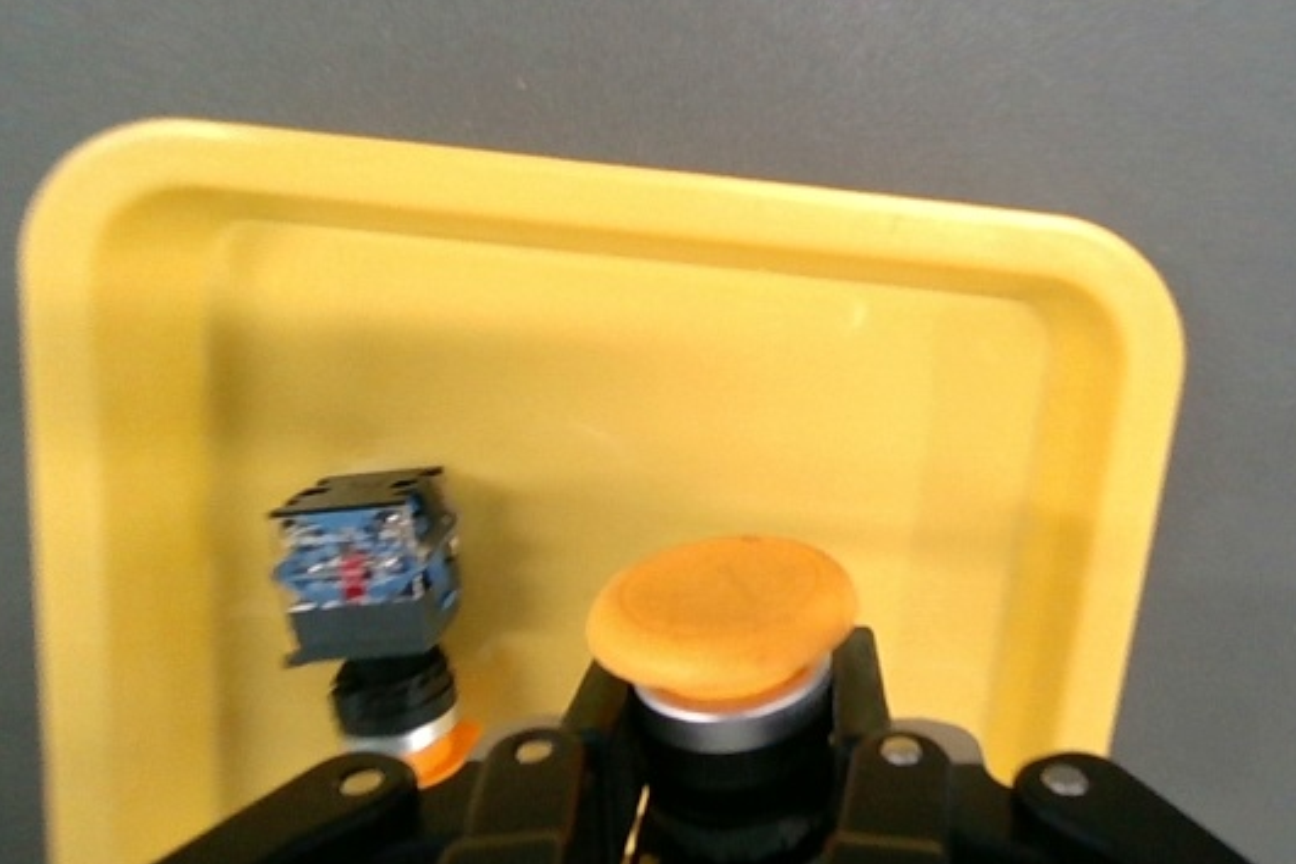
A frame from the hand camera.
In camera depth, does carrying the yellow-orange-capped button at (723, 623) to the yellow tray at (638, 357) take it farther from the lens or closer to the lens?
farther
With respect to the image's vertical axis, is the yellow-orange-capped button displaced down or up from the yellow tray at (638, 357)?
down
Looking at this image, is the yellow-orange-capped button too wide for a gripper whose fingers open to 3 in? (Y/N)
N
